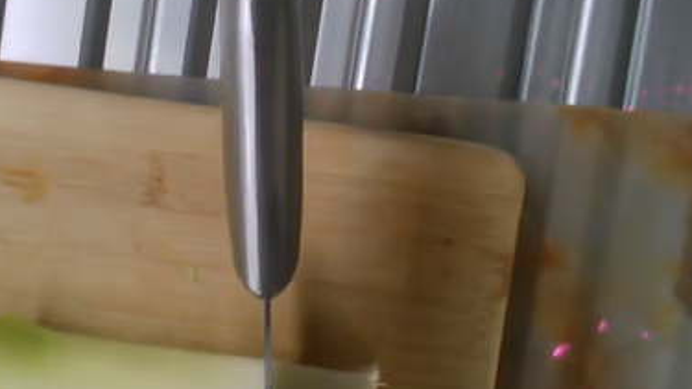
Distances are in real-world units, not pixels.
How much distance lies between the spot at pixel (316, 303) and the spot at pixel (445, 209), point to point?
2.3 inches
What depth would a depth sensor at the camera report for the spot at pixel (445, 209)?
12.1 inches
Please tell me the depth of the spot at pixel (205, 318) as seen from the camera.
12.0 inches
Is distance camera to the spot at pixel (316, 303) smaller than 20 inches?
Yes
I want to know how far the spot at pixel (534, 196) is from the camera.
12.9 inches
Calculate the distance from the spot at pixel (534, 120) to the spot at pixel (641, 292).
3.1 inches
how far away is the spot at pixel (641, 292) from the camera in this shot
13.1 inches
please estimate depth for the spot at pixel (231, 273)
12.0 inches
